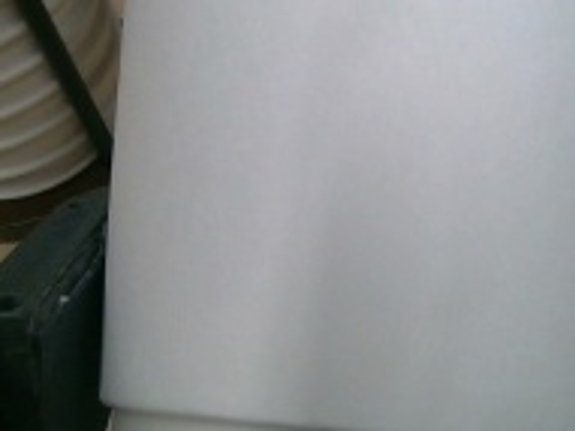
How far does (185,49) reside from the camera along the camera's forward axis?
0.218ft

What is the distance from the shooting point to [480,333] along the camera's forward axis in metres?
0.062

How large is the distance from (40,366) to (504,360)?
46 millimetres

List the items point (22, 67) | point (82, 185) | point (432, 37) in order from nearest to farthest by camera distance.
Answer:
1. point (432, 37)
2. point (22, 67)
3. point (82, 185)

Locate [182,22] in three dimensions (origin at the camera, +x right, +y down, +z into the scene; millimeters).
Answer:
(-11, -20, 67)

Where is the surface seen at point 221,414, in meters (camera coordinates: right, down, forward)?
(-0.006, 0.020, 0.065)

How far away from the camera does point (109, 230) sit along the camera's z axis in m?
0.075

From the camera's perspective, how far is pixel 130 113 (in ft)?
0.235

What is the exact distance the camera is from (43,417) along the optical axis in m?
0.069

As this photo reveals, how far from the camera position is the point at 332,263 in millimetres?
63

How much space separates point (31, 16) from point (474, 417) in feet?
0.505

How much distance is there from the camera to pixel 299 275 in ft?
0.209

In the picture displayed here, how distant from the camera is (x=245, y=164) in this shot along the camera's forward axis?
64 mm

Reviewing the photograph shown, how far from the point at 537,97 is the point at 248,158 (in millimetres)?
28

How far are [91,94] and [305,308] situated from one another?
0.165 meters

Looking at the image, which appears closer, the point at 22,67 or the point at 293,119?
the point at 293,119

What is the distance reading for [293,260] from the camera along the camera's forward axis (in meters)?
0.064

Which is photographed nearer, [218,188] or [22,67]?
[218,188]

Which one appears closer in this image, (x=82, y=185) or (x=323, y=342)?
(x=323, y=342)

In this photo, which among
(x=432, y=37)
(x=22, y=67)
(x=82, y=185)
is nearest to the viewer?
(x=432, y=37)

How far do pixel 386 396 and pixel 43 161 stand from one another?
0.181m

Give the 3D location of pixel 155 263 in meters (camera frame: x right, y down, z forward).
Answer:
(-0.014, 0.005, 0.069)
